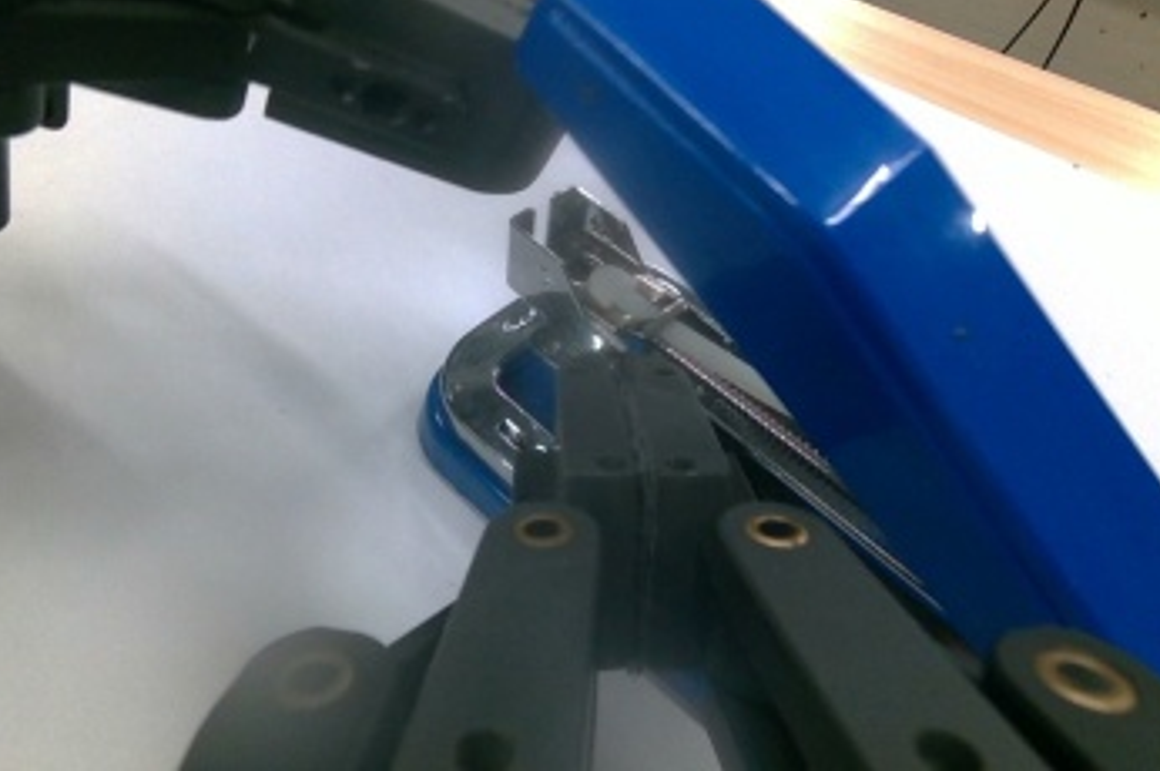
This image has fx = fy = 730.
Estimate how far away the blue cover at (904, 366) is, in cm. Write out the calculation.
Physical span ≈ 2.6 cm
Edges: (812, 438), (1016, 279)
Span in pixels = √((1016 − 812)² + (438 − 279)²) = 259 px
Distance from the camera = focal length × physical span / span in pixels = 730 × 2.6 / 259 = 7.3 cm
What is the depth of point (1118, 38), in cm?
103.6
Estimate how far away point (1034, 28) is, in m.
1.057
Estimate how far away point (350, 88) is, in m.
0.086
